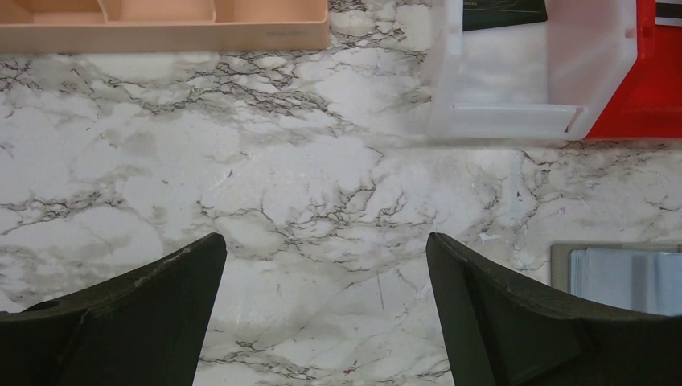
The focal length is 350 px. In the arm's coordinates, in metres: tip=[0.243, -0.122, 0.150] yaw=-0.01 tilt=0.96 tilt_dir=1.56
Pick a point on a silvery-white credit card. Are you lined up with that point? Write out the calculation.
Silvery-white credit card: pixel (663, 19)
Where the gripper would land if lowered vertically: (333, 235)
Error right in the picture ~ 0.280 m
Error up in the picture ~ 0.182 m
Picture right, in the arm's axes = (cos(yaw), sin(yaw)) = (cos(-0.01), sin(-0.01)) = (1.000, -0.010)
Picture up, in the arm's axes = (-sin(yaw), cos(yaw)) = (0.010, 1.000)
Move = error right * picture right + error up * picture up = 0.280 * (1.000, -0.010) + 0.182 * (0.010, 1.000) = (0.282, 0.179) m
Target = tip + move = (0.243, -0.122) + (0.282, 0.179) = (0.525, 0.057) m
Length of the move = sqrt(0.282**2 + 0.179**2) = 0.334 m
Lined up (within 0.02 m)? 0.334 >= 0.02, so no
